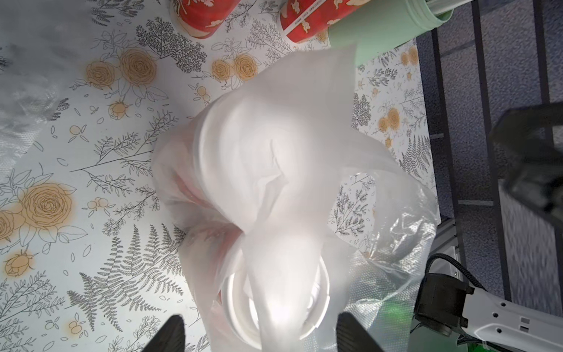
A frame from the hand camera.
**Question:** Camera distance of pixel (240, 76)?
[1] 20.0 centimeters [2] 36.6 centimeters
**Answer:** 2

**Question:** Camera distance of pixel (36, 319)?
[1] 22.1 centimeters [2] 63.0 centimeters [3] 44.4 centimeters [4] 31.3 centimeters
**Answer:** 1

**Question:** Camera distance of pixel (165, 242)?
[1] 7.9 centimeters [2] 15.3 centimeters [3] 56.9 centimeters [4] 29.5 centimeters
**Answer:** 4

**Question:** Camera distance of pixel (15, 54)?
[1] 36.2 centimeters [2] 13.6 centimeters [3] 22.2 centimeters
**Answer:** 3

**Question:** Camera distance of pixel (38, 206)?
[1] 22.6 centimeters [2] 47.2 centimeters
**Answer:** 1

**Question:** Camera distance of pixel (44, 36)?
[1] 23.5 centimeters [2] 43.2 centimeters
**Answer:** 1

